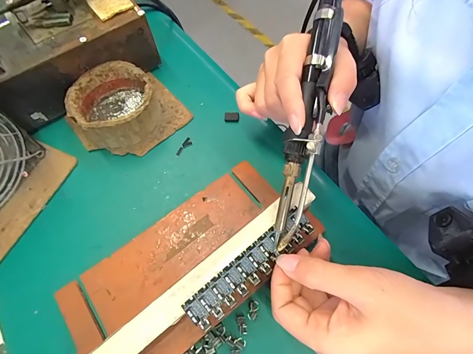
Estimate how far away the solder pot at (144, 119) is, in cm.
30.3
